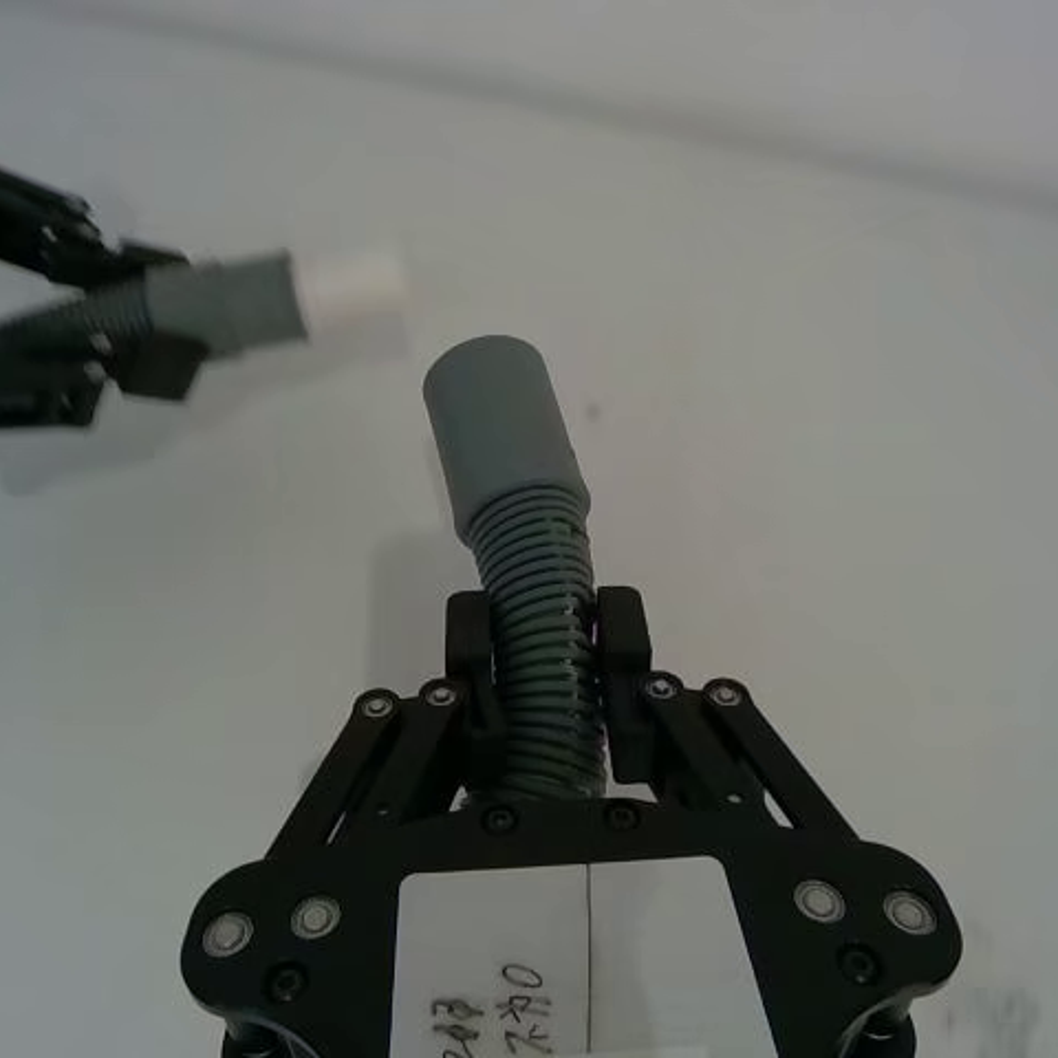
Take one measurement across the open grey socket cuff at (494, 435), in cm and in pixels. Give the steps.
Physical size ~ 2.8 cm
Edges: (438, 452), (563, 416)
Size in the image = sqrt((563 - 438)**2 + (452 - 416)**2) = 130 px
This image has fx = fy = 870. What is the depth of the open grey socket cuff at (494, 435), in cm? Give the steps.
Depth = focal length * physical size / size in the image = 870 * 2.8 / 130 = 18.7 cm
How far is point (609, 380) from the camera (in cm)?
24.9
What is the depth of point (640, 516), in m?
0.227
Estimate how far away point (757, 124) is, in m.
0.298
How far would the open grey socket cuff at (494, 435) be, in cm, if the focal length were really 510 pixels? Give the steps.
Depth = focal length * physical size / size in the image = 510 * 2.8 / 130 = 11.0 cm
